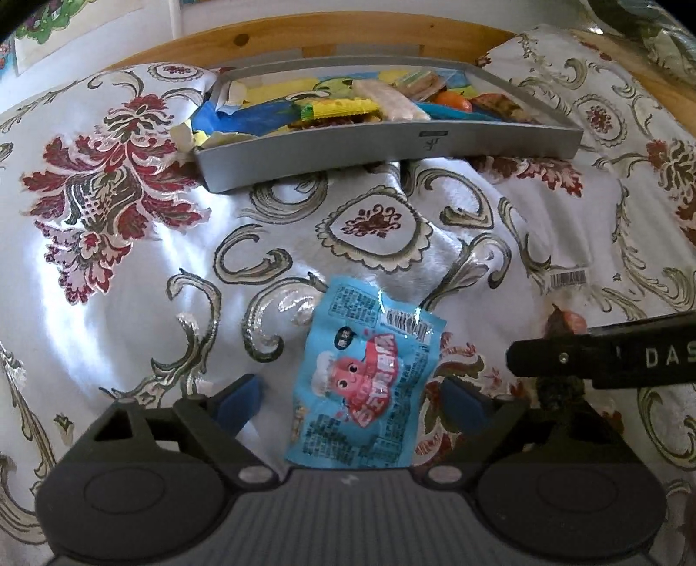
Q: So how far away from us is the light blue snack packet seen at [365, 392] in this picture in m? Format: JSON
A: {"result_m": 0.139}
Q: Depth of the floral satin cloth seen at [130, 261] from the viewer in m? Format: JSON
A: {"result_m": 0.150}
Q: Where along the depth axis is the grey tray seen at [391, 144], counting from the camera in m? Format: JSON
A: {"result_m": 0.213}
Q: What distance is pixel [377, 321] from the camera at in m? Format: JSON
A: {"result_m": 0.151}
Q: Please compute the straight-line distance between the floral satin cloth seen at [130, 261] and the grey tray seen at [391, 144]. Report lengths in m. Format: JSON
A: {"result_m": 0.190}
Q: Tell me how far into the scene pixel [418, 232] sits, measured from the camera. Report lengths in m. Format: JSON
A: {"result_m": 0.167}
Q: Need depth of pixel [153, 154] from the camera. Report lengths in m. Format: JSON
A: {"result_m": 0.186}
